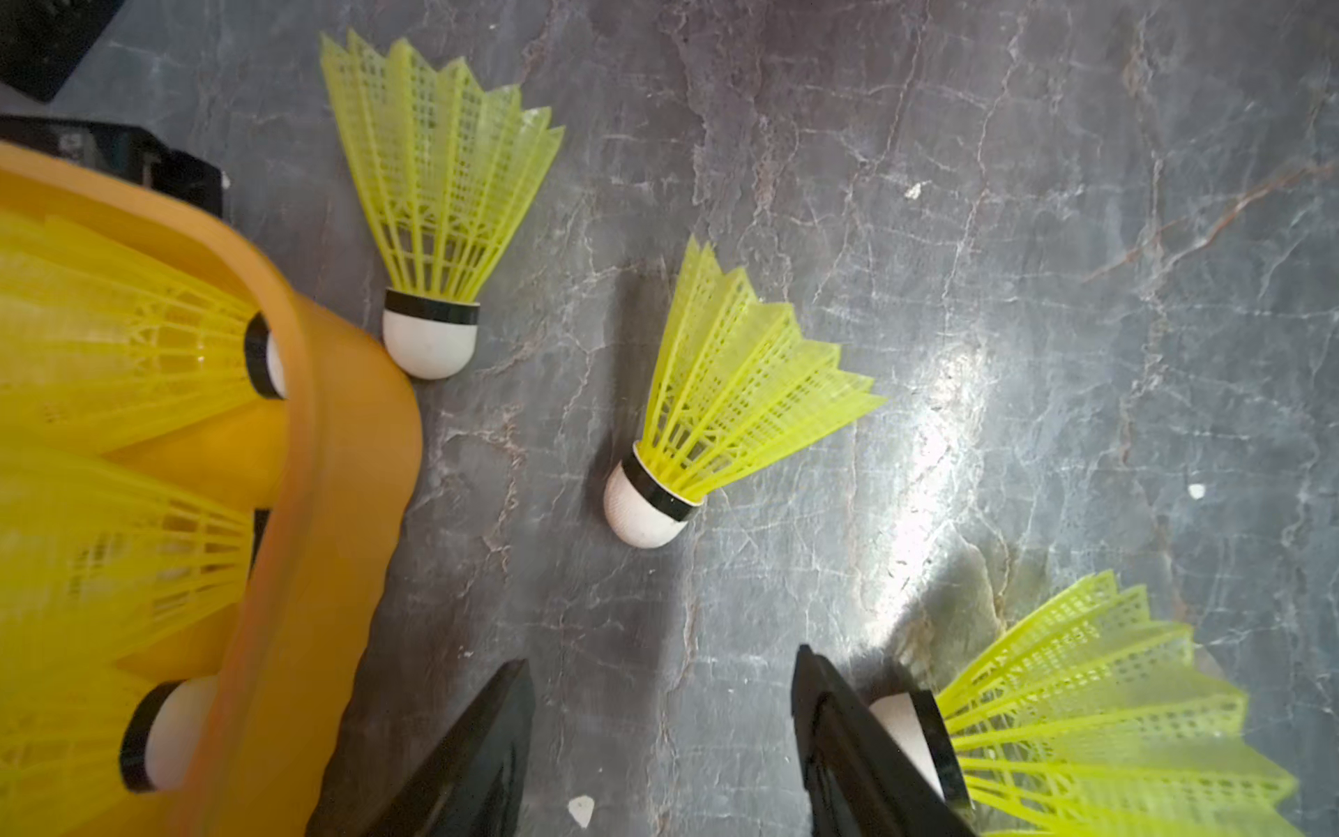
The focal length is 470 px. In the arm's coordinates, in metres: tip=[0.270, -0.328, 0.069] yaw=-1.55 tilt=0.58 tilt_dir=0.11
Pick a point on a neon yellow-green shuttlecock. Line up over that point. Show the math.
Neon yellow-green shuttlecock: pixel (127, 344)
Spot straight below the gripper: (674, 601)
Gap right in the image: about -0.140 m
Gap up in the image: about 0.070 m
Image right, in the arm's axes = (cos(yaw), sin(yaw)) = (cos(-1.55), sin(-1.55)) = (0.021, -1.000)
Image up, in the arm's axes = (-sin(yaw), cos(yaw)) = (1.000, 0.021)
Move = gap right * image right + gap up * image up = -0.140 * (0.021, -1.000) + 0.070 * (1.000, 0.021) = (0.067, 0.141) m
Target = tip + move = (0.270, -0.328) + (0.067, 0.141) = (0.337, -0.187) m
Length of the move = sqrt(0.067^2 + 0.141^2) = 0.156 m
Lined up already (within 0.02 m)? 0.156 >= 0.02, so no
